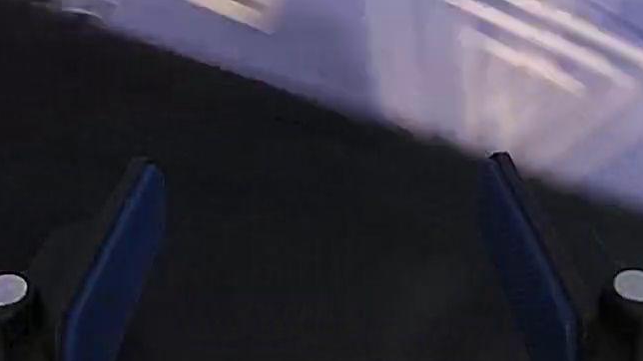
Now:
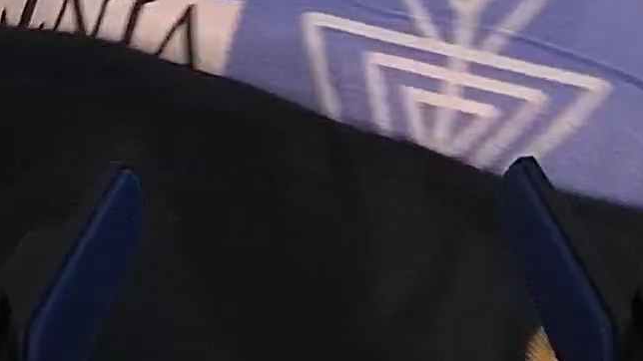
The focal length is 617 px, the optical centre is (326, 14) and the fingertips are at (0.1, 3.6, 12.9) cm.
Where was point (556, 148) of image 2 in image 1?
[635, 141]
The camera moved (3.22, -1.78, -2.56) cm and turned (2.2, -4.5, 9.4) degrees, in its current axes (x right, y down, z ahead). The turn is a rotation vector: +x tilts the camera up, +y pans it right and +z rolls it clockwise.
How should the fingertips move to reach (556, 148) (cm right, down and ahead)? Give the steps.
In image 1: (635, 141)
Lens distortion: too large to triangulate
Depth by eye ≈ 18.4 cm
Right of the camera ≈ 7.3 cm
Down from the camera ≈ 4.3 cm
Offset = (right, down, depth) - fingertips = (7.3, 4.3, 18.4) - (0.1, 3.6, 12.9) = (7.2, 0.7, 5.5) cm
Would the fingertips close on that exact spot? no
